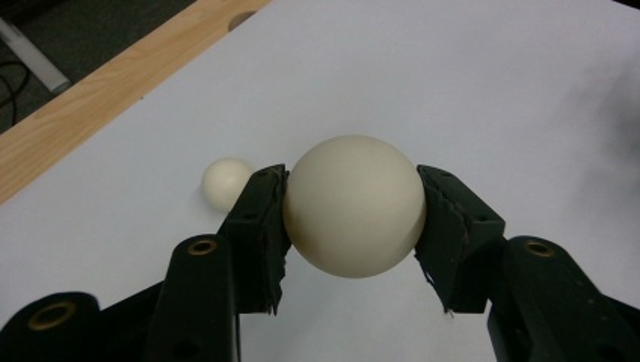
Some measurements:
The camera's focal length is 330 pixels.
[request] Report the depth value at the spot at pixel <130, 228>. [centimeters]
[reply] Estimated at 25 cm.
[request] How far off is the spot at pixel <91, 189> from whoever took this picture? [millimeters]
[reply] It's roughly 271 mm from the lens.
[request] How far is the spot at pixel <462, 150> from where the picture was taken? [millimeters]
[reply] The depth is 277 mm.
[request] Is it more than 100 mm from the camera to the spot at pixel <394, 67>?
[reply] yes
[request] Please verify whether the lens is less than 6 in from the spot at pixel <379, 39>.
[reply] no
